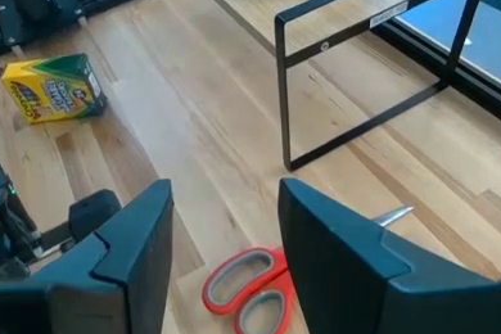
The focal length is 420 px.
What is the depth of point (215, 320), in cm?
33.1
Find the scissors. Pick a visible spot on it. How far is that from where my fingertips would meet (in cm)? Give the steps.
Where the fingertips would meet: pixel (234, 196), depth: about 10.9 cm
Scissors: pixel (269, 285), depth: about 33.8 cm
Forward = object depth - fingertip depth = 33.8 - 10.9 = 22.9 cm
Right of the fingertips: about 5.0 cm
Down from the fingertips: about 11.2 cm
Straight-line distance = sqrt(forward^2 + right^2 + down^2) = sqrt(22.9^2 + 5.0^2 + 11.2^2) = 26.0 cm
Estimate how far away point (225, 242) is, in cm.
37.5
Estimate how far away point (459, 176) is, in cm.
37.7
